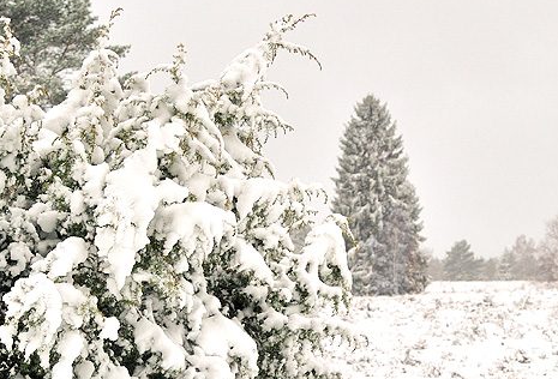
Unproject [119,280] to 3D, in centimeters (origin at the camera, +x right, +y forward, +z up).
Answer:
(-72, 295, -42)

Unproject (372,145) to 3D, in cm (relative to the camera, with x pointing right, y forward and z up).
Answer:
(501, 3358, 225)

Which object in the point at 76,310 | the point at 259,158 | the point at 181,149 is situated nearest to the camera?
the point at 76,310

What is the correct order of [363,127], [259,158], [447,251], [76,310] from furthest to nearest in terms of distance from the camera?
[447,251] → [363,127] → [259,158] → [76,310]

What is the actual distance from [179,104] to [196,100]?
107 mm

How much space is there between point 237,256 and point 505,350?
1085 centimetres

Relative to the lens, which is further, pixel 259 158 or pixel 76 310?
pixel 259 158

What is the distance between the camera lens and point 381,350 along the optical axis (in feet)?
44.6

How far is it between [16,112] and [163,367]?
1.71 meters

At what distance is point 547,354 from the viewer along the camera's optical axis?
40.2ft

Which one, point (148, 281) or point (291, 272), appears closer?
point (148, 281)

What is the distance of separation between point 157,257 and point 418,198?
32319mm

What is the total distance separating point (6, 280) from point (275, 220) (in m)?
1.54

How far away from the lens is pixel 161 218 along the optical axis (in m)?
3.17

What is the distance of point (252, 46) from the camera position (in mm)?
4216

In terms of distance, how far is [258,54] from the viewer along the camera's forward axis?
4138mm

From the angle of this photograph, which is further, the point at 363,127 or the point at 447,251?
the point at 447,251

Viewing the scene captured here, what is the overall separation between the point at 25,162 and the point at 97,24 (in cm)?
1685

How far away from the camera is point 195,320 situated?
341 centimetres

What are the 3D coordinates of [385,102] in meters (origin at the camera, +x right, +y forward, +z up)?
(5.82, 34.35, 4.60)

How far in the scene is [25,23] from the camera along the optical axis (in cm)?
1792

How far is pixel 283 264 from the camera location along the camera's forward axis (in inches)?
157

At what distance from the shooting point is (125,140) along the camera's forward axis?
3.65m
